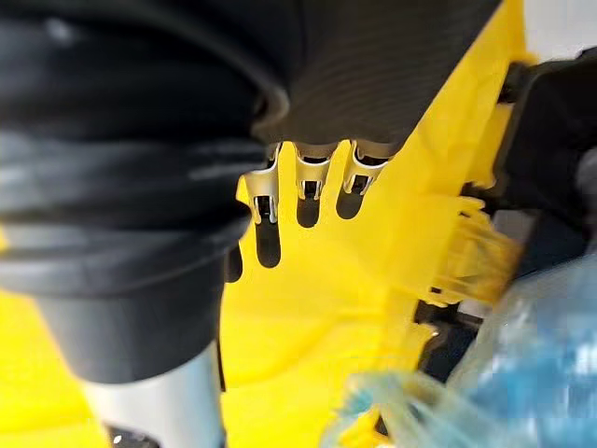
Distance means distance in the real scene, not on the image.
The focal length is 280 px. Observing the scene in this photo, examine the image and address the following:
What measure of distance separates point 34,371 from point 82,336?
189 mm

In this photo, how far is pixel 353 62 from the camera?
5.7 cm

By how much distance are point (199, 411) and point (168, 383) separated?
0.011 meters

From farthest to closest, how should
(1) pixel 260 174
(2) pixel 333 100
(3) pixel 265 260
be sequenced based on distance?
(3) pixel 265 260, (1) pixel 260 174, (2) pixel 333 100

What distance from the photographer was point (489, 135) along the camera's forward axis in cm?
22.7

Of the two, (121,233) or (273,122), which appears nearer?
(121,233)

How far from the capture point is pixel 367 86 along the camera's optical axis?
0.064m

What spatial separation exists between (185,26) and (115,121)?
16mm

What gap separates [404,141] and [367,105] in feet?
0.090

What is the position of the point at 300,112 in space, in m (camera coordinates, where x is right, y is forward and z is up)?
(0.003, 0.070, 0.031)

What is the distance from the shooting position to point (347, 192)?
0.147m

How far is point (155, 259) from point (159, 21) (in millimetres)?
35

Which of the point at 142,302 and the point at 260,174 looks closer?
the point at 142,302

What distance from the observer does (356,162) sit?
0.388ft

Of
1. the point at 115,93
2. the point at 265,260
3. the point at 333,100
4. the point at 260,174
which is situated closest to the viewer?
the point at 115,93

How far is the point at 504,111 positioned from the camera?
22.3 centimetres

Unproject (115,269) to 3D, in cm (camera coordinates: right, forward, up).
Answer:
(-2.9, 4.7, -0.6)

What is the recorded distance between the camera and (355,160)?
11.6cm

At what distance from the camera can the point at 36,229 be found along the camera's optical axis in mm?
44

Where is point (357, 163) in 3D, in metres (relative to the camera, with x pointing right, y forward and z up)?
(0.029, 0.119, 0.031)

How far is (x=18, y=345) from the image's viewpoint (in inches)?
6.67

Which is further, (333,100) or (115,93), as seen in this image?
(333,100)
